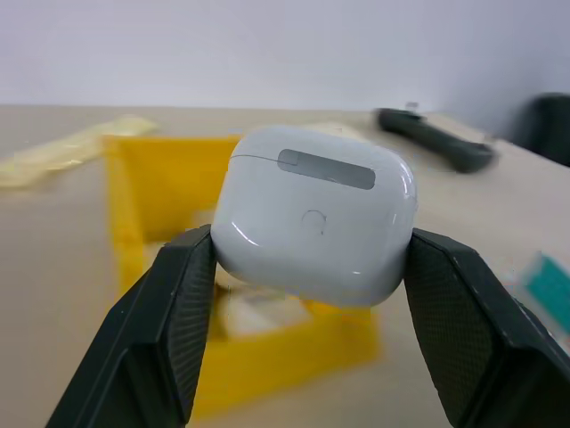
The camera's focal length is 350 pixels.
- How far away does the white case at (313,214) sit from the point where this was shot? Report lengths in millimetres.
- I'd estimate 93 millimetres.
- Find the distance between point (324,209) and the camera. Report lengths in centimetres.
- Close to 9.3 centimetres.
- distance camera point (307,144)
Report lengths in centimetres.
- Around 9.4 centimetres.
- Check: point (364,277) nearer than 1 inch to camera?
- no
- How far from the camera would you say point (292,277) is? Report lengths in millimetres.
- Approximately 92 millimetres.
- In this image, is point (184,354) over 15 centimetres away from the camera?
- no
